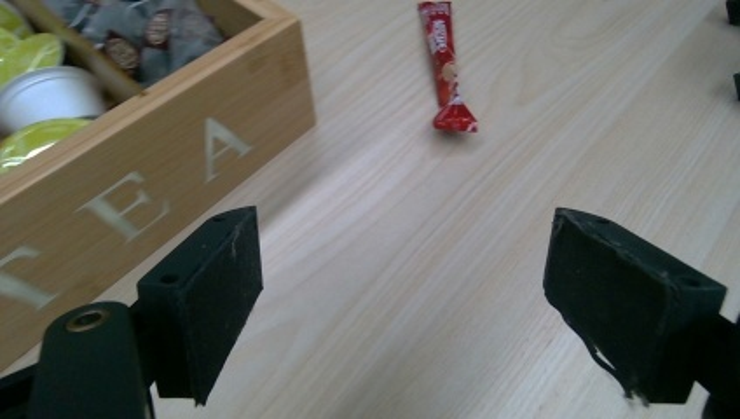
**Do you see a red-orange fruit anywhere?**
No.

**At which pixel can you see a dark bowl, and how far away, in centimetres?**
Not visible.

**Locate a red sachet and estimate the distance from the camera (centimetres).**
x=447, y=65, 24.9 centimetres

